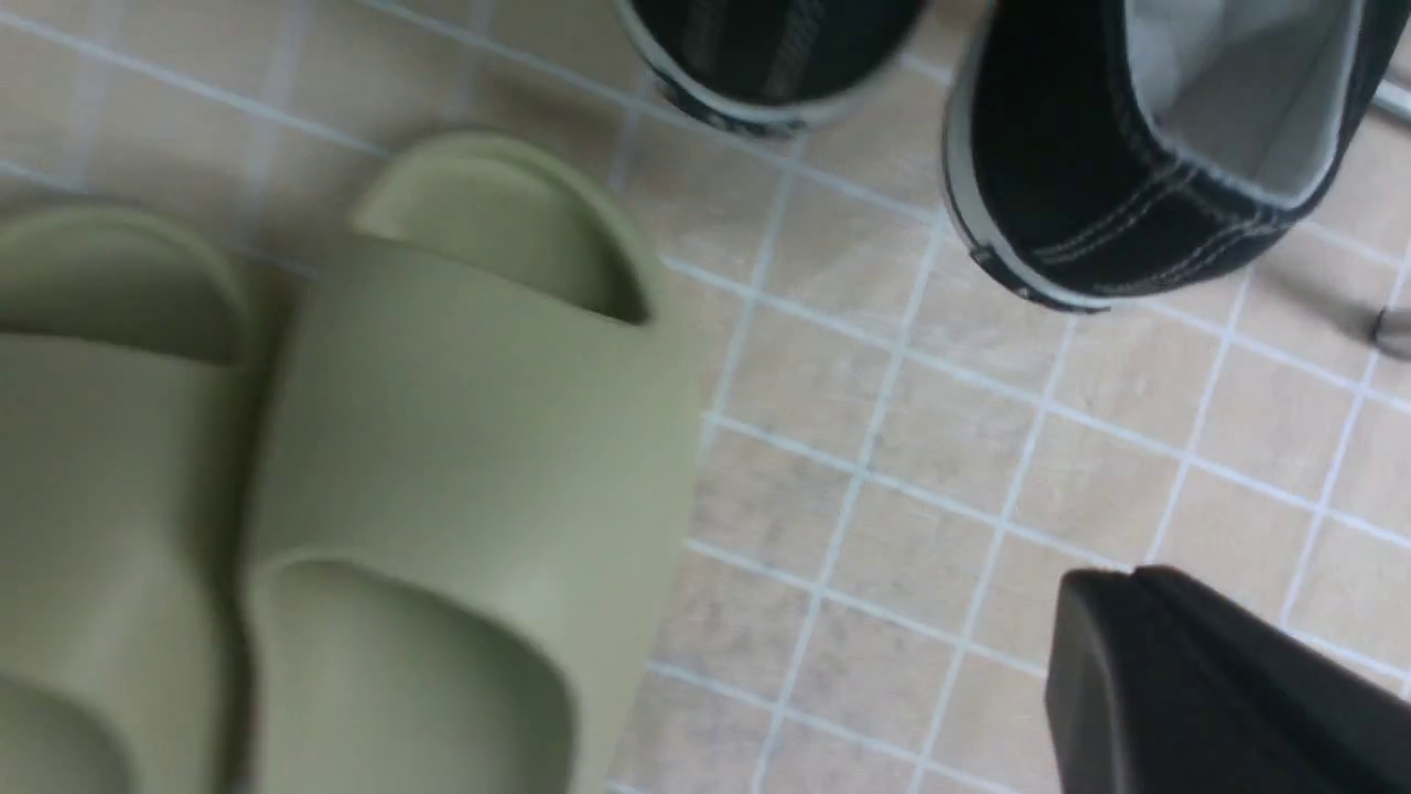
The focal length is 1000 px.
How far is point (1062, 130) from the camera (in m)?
0.178
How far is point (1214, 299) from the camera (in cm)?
31.0
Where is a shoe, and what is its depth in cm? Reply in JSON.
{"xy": [1153, 117], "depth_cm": 16.1}
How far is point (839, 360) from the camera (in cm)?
30.5
